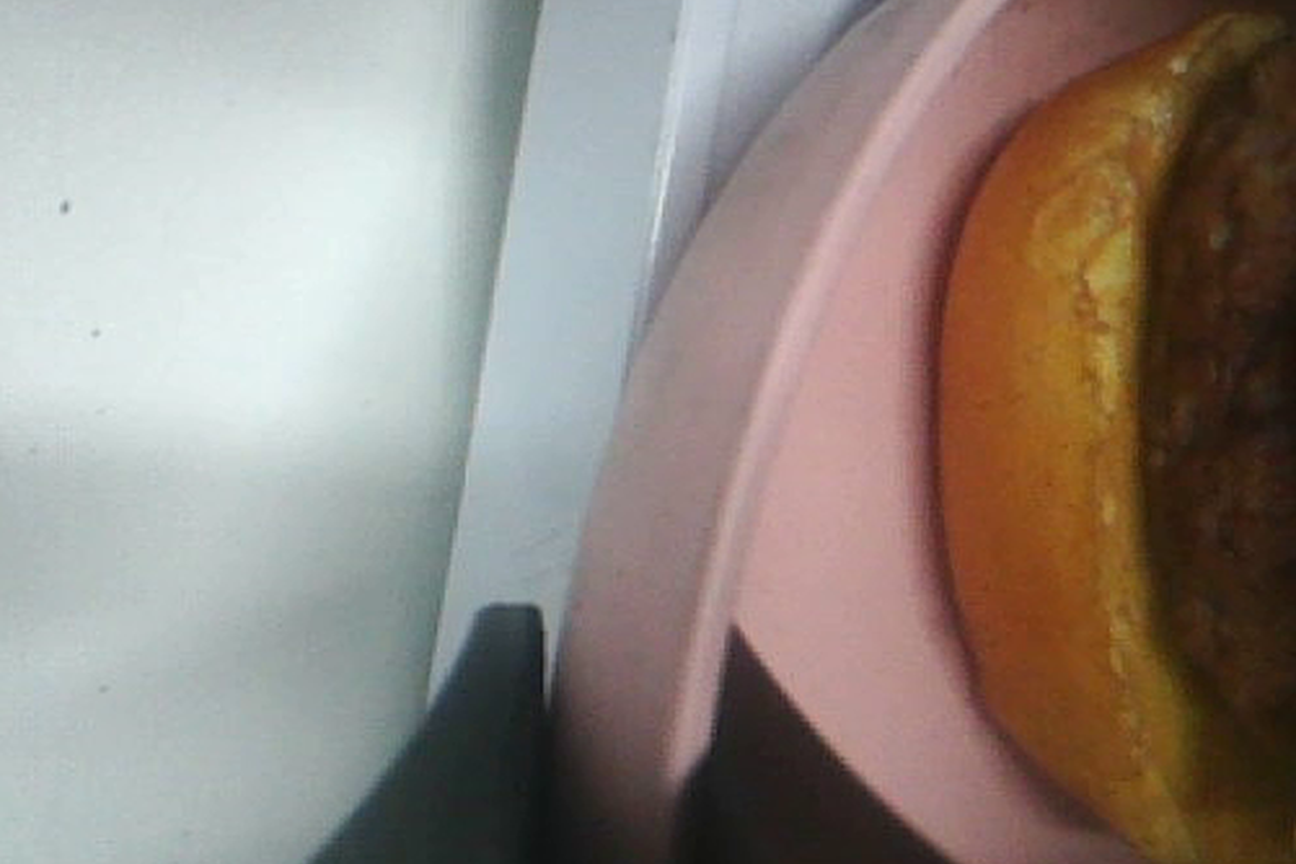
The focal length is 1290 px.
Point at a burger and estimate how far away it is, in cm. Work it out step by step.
Position in the image: (1167, 371)
Edge pixels: (1167, 37), (1167, 862)
Apparent size = 862 − 37 = 825 px
True size ≈ 9.4 cm
Depth = focal length × true size / apparent size = 1290 × 9.4 / 825 = 14.7 cm
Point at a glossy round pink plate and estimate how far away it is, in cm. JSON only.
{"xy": [792, 544], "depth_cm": 13.9}
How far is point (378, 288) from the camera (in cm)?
17.6
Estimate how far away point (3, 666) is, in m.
0.152
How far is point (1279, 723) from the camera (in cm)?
14.1
